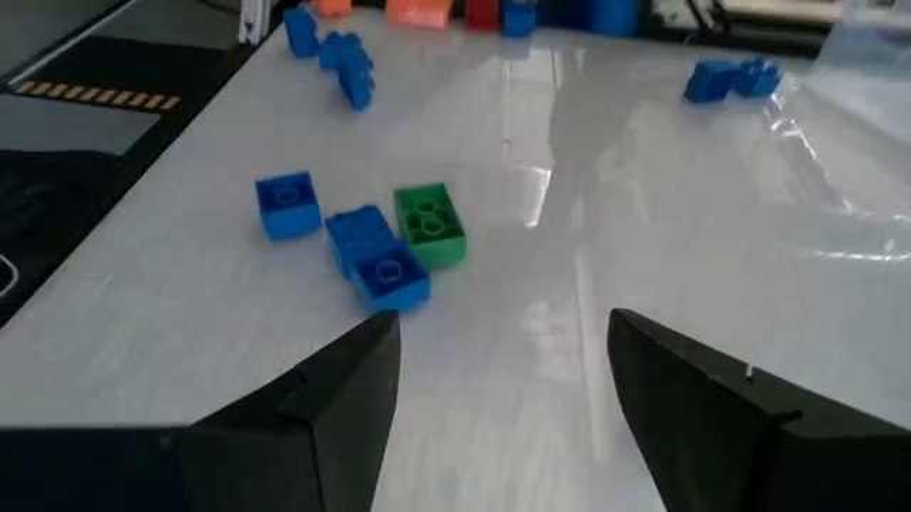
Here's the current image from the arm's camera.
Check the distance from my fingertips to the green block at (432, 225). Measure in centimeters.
15.7 cm.
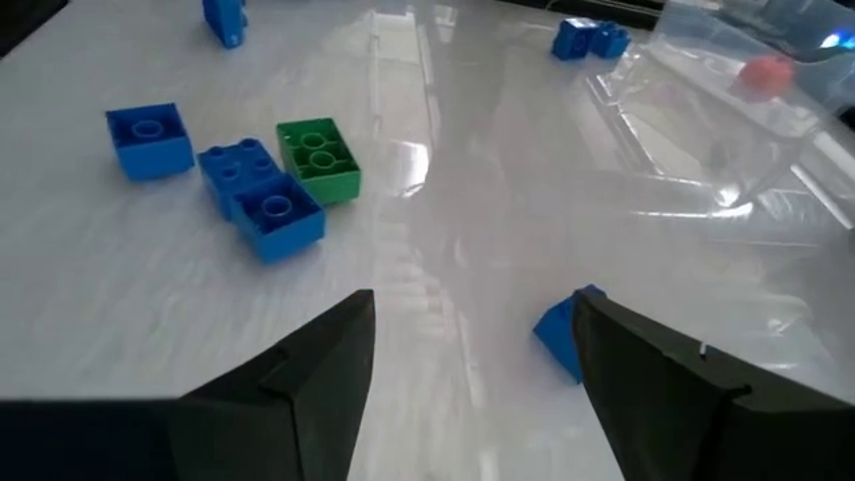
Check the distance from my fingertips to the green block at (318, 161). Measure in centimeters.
14.9 cm.
